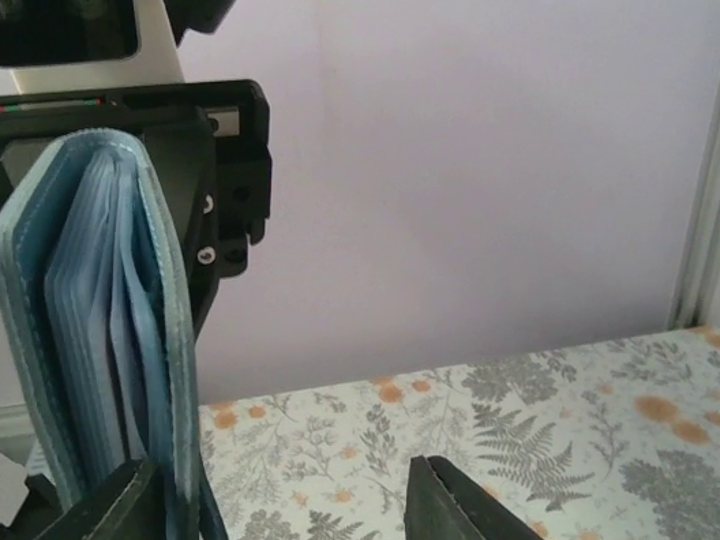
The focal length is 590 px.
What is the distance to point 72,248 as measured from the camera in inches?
3.37

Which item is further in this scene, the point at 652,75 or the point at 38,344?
the point at 652,75

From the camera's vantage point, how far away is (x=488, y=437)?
656 millimetres

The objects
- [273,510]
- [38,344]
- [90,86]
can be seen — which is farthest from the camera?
[273,510]

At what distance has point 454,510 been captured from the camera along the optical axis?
2.93 inches

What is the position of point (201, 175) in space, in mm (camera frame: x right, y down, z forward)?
(-43, -26, 155)

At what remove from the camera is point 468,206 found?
0.704 metres

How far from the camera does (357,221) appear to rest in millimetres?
687

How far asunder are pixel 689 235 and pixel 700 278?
0.061 metres

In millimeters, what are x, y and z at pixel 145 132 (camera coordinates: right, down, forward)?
(-61, -39, 159)

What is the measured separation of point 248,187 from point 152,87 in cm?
4.8

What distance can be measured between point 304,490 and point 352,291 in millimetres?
245

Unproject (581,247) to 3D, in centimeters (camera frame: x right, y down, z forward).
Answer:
(26.7, -2.7, 75.9)

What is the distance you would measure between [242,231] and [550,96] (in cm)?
53.9

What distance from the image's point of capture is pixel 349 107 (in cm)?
62.2

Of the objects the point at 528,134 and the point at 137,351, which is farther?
the point at 528,134

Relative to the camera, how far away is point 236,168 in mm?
197

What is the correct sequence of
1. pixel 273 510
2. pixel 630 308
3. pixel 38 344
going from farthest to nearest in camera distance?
pixel 630 308
pixel 273 510
pixel 38 344

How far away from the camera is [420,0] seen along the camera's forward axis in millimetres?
586

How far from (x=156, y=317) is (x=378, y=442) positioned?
0.600 meters

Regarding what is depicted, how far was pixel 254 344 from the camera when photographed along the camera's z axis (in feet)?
2.443

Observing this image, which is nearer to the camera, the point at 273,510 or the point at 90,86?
the point at 90,86

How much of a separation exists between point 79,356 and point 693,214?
2.671 ft
